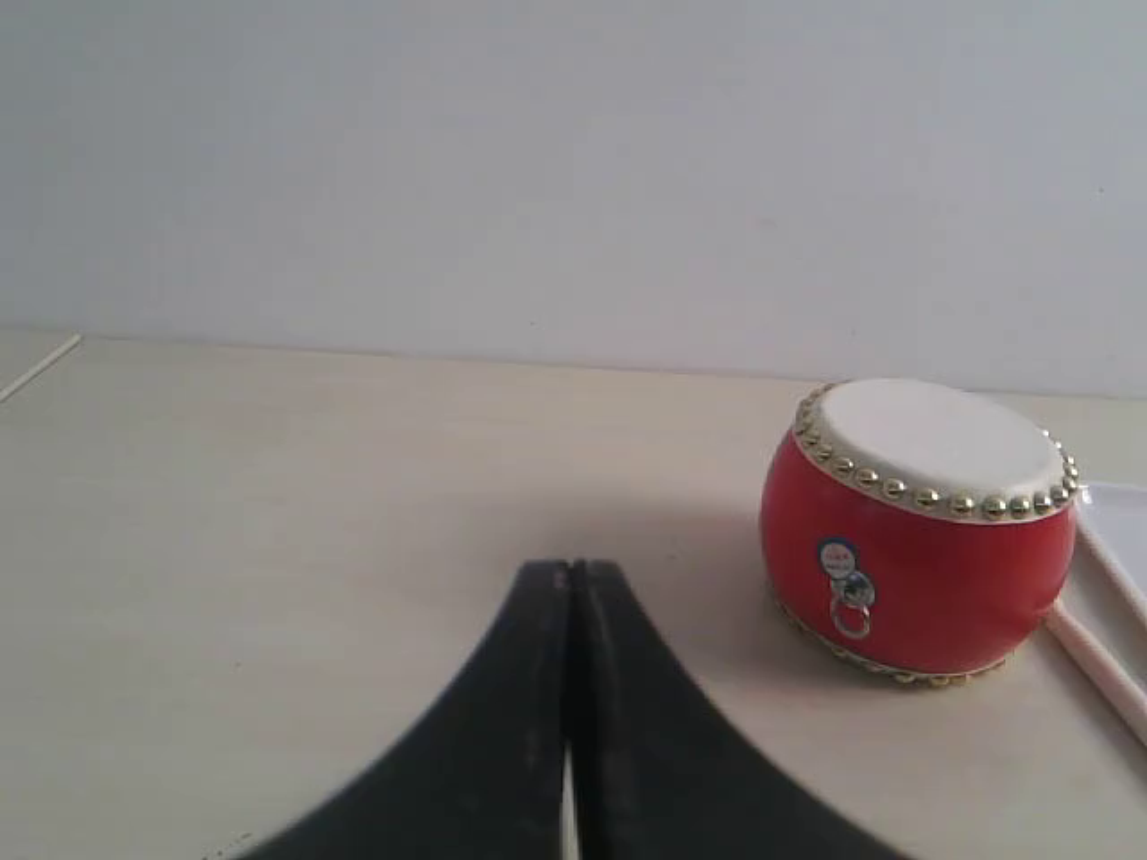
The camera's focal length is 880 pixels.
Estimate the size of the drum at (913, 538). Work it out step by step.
True size ≈ 14.2 cm
Edge pixels: (877, 671), (954, 389)
Size in pixels = √((954 − 877)² + (671 − 389)²) = 292 px
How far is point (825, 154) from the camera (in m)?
0.618
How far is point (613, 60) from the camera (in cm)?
58.7
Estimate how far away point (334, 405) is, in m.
0.616
